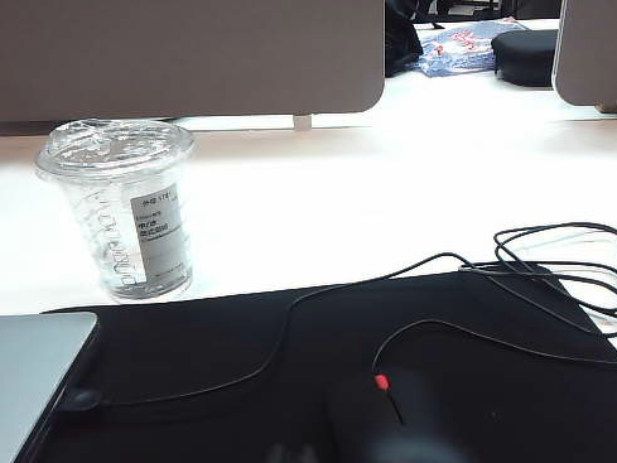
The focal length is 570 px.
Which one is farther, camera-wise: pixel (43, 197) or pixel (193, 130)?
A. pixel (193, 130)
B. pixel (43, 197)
A. pixel (193, 130)
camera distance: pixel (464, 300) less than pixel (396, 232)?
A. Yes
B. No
A. Yes
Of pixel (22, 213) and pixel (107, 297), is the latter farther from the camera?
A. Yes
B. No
B. No
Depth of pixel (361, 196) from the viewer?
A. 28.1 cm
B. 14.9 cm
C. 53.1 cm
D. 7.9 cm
C. 53.1 cm
